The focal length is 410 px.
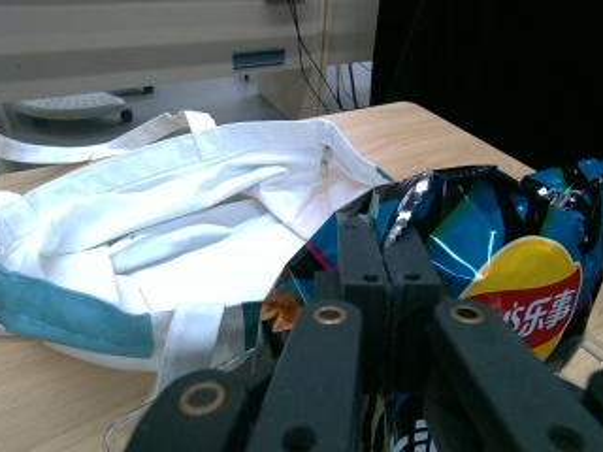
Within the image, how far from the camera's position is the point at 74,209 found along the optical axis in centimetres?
35.5

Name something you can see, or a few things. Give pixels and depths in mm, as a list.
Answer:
- chip bag (517,255): 115 mm

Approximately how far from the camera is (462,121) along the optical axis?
1.599 meters

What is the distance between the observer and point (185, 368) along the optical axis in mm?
207

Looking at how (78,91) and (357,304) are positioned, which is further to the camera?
(78,91)

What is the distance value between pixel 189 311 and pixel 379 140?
1.515ft

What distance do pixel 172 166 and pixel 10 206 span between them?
13.3 cm

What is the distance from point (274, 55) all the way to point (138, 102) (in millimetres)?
876

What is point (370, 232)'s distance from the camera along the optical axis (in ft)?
0.352

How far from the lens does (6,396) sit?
28.2 cm

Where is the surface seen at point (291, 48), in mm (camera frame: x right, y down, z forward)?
(-38, -711, 1634)

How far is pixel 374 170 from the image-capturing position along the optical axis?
342 mm

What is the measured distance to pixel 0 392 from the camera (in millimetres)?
284

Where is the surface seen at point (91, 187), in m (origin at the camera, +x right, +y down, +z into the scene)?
(-0.184, -0.034, 0.373)

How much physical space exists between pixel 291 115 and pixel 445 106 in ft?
2.505

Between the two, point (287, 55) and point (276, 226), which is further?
point (287, 55)

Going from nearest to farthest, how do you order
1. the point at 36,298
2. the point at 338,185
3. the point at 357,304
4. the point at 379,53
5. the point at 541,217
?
the point at 357,304
the point at 541,217
the point at 36,298
the point at 338,185
the point at 379,53

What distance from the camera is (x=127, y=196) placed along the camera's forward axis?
38.9cm
